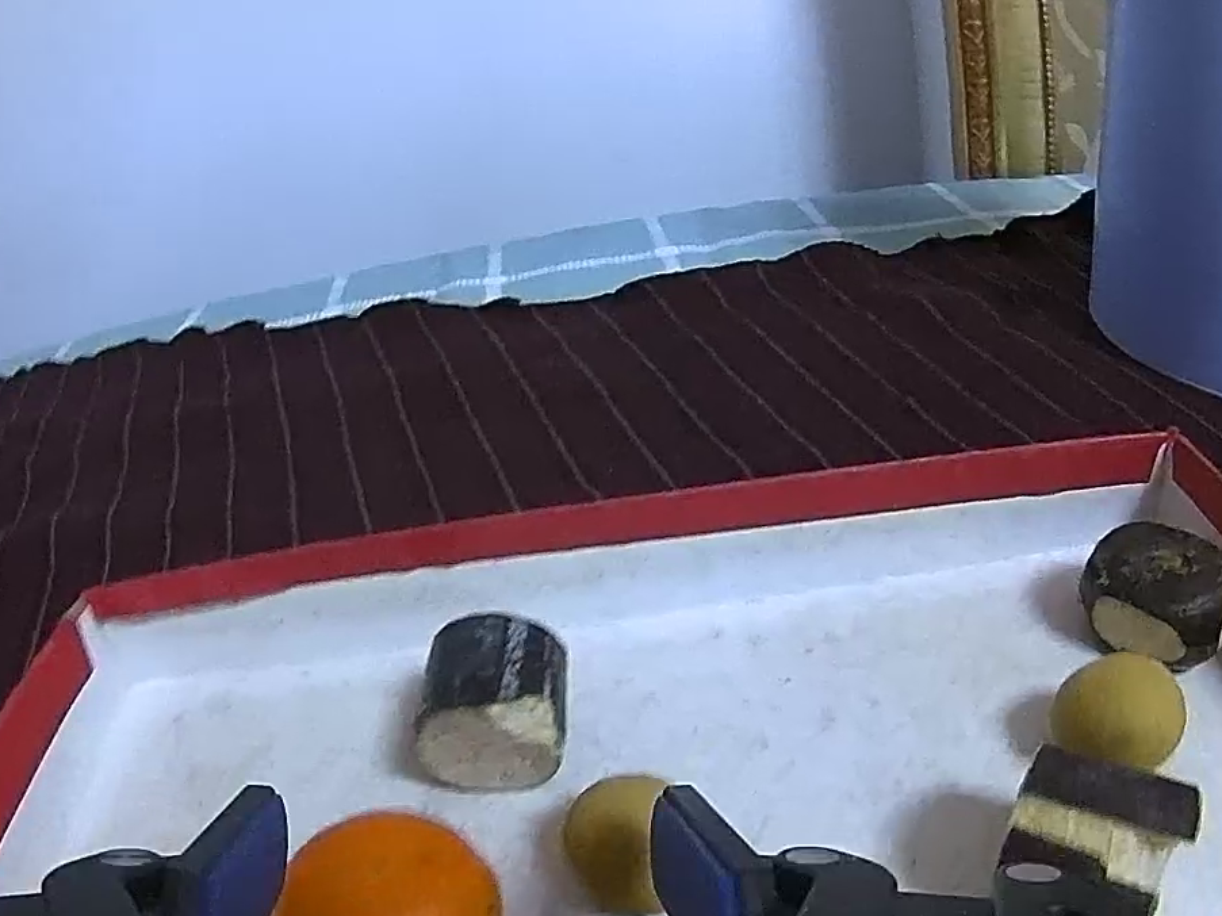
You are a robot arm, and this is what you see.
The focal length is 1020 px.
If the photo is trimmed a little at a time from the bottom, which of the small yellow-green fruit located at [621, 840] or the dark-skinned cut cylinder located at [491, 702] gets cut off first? The small yellow-green fruit.
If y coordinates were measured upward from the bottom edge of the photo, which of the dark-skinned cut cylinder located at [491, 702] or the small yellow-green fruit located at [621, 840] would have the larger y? The dark-skinned cut cylinder.
